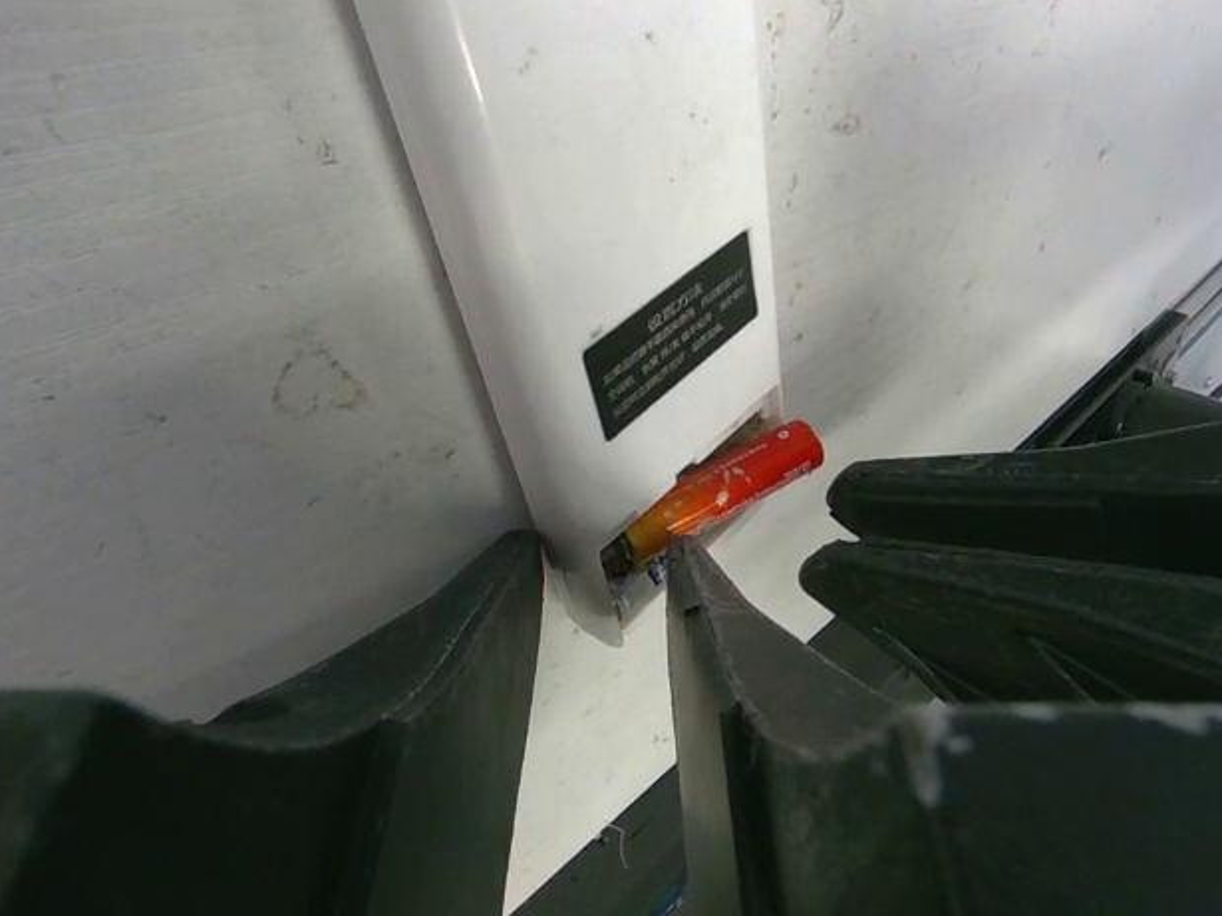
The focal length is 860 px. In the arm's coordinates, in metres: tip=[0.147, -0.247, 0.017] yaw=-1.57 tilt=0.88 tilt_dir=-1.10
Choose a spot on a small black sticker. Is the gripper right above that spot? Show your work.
Small black sticker: pixel (642, 358)
Where the gripper would land: (599, 547)
Error right in the picture: about 0.002 m
Error up in the picture: about 0.038 m
Picture right, in the arm's axes = (cos(yaw), sin(yaw)) = (cos(-1.57), sin(-1.57)) = (0.001, -1.000)
Picture up, in the arm's axes = (-sin(yaw), cos(yaw)) = (1.000, 0.001)
Move = error right * picture right + error up * picture up = 0.002 * (0.001, -1.000) + 0.038 * (1.000, 0.001) = (0.038, -0.002) m
New position = tip + move = (0.147, -0.247) + (0.038, -0.002) = (0.185, -0.249) m
Length of the move = sqrt(0.038^2 + (-0.002)^2) = 0.038 m
Lined up (within 0.02 m)? 0.038 >= 0.02, so no
